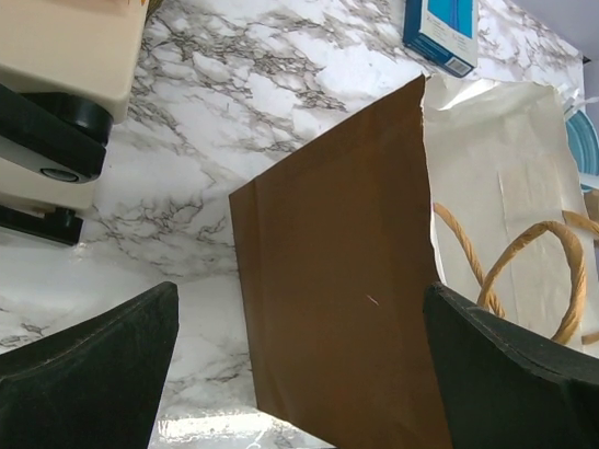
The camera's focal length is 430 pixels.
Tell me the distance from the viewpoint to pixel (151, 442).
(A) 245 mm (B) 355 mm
B
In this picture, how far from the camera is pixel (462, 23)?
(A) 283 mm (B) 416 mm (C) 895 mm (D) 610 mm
D
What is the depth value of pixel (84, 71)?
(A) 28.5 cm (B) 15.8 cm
B
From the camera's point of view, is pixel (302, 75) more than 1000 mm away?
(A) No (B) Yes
A
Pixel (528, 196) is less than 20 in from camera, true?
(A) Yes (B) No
A
